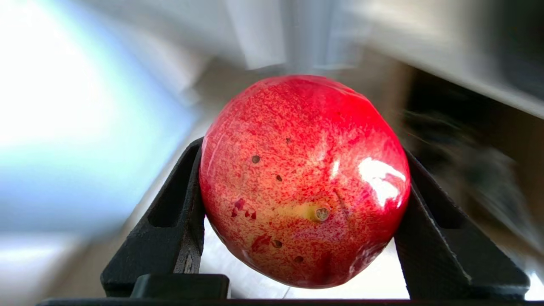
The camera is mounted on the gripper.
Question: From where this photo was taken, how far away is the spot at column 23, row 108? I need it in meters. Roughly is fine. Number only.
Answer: 0.57

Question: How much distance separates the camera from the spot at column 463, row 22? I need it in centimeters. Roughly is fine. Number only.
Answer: 30

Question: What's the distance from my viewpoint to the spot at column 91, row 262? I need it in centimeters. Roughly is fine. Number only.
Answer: 110

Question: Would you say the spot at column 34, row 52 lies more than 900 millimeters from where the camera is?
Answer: No

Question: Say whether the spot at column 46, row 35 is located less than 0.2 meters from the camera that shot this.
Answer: No

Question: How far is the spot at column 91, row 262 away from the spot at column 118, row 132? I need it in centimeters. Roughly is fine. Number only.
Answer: 64

